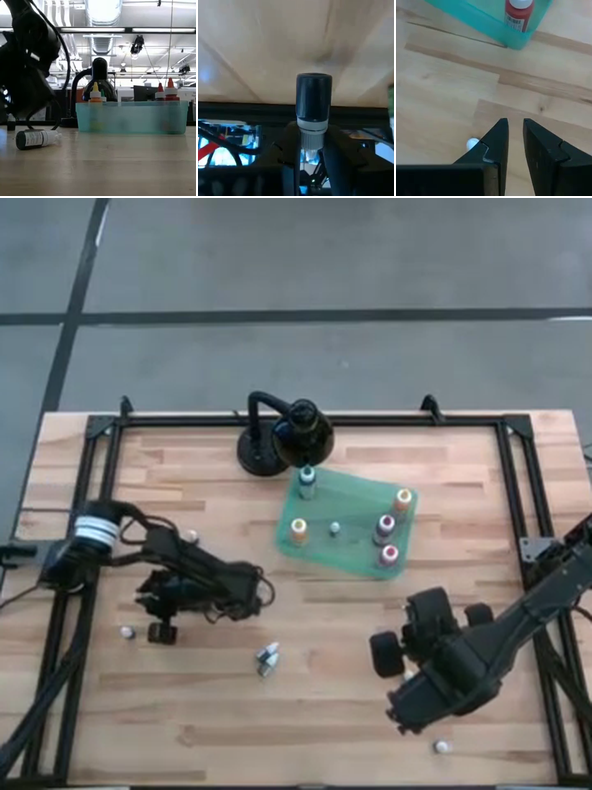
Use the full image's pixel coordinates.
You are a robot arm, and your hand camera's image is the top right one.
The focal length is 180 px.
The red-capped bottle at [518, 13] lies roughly 15.1 cm from the fingertips.
